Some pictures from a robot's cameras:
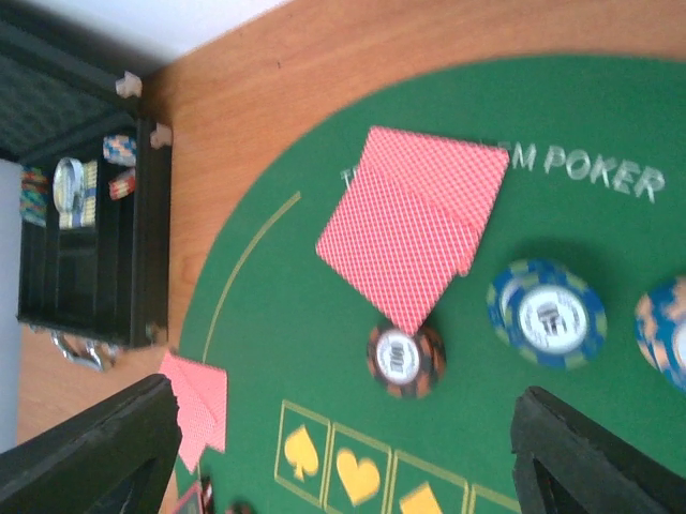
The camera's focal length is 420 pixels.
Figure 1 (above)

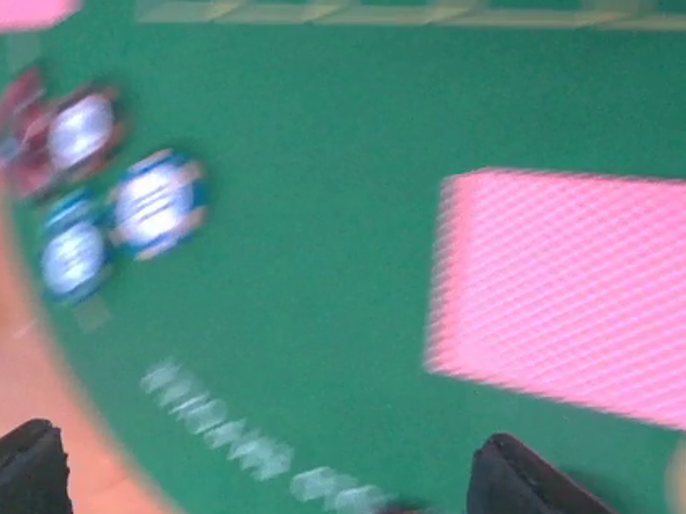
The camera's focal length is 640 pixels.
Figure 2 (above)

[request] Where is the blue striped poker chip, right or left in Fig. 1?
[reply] right
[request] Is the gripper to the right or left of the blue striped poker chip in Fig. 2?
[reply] right
